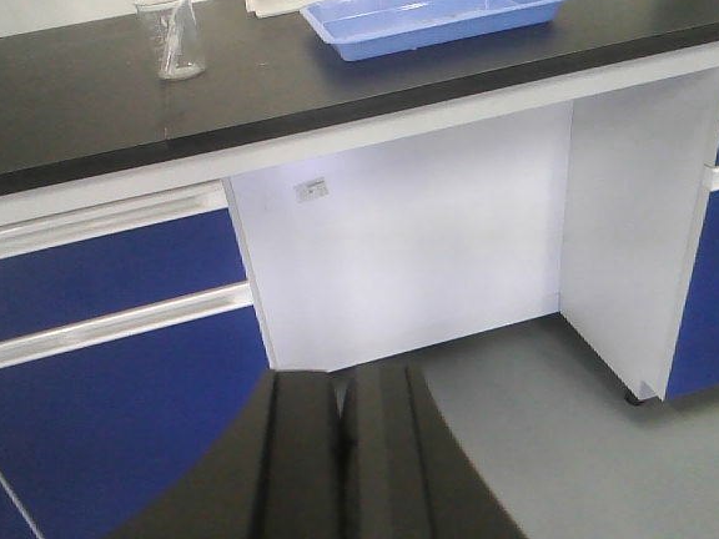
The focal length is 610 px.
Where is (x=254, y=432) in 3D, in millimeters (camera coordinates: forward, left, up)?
(93, 16, -24)

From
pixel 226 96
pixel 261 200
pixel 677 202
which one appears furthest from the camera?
pixel 261 200

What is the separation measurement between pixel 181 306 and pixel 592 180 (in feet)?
2.607

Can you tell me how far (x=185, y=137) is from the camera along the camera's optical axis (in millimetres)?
641

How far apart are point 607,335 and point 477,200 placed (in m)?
0.381

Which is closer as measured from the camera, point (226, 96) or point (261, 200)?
point (226, 96)

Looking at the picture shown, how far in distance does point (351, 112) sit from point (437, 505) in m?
0.631

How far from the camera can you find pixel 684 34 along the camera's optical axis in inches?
28.49

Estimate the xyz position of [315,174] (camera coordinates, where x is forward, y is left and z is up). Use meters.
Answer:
(1.096, 0.079, 0.172)

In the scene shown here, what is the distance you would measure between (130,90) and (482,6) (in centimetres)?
54.5

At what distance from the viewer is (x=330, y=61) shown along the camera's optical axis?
79.1 cm

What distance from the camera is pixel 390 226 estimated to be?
3.930ft

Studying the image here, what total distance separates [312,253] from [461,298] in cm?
36.3

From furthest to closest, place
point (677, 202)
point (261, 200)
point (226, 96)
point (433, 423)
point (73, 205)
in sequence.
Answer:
point (261, 200) > point (677, 202) > point (226, 96) > point (73, 205) > point (433, 423)

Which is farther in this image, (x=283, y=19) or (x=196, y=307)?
(x=283, y=19)

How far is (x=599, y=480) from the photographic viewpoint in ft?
3.676

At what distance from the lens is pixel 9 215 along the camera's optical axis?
25.38 inches

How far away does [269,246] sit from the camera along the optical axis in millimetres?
1152

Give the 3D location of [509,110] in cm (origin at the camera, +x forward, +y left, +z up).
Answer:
(73.6, -17.9, 19.0)

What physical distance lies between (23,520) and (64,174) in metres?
0.544

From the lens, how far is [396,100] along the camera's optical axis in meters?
0.680

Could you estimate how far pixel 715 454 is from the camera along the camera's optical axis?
3.735ft

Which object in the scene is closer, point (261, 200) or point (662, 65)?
point (662, 65)
